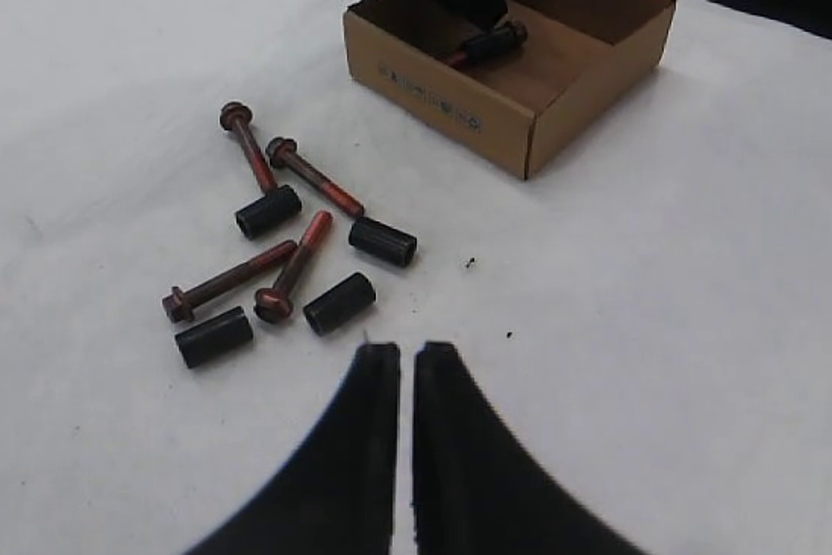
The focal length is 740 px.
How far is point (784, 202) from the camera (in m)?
0.420
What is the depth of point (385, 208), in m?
0.420
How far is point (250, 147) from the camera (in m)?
0.442
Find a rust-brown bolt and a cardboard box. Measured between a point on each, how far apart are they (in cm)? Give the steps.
Rust-brown bolt: pixel (179, 307), depth ≈ 36.1 cm
Cardboard box: pixel (597, 23), depth ≈ 51.8 cm
Difference in the image plane ≈ 30.0 cm
Depth difference = 51.8 - 36.1 = 15.7 cm
Total distance = √(difference in the image plane² + depth difference²) = √(30.0² + 15.7²) = 33.9 cm
